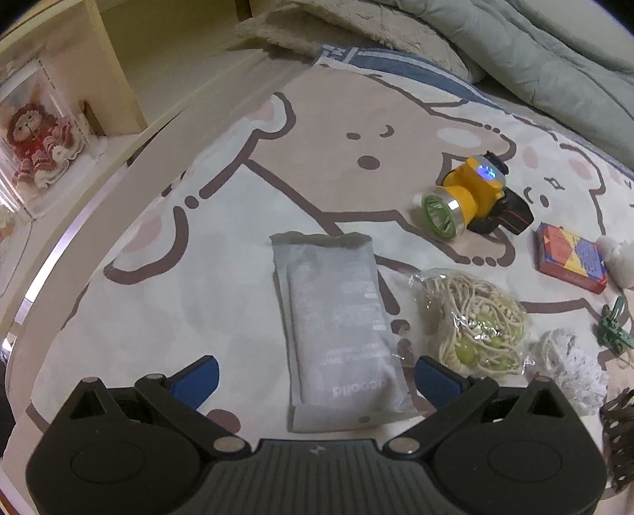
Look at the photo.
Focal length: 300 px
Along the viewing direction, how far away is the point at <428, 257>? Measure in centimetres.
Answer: Approx. 25.1 centimeters
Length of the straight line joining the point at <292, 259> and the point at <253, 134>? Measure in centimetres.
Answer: Approx. 17.5 centimeters
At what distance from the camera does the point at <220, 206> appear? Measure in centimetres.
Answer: Approx. 25.9 centimeters
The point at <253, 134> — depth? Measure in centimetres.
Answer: Approx. 31.4 centimeters
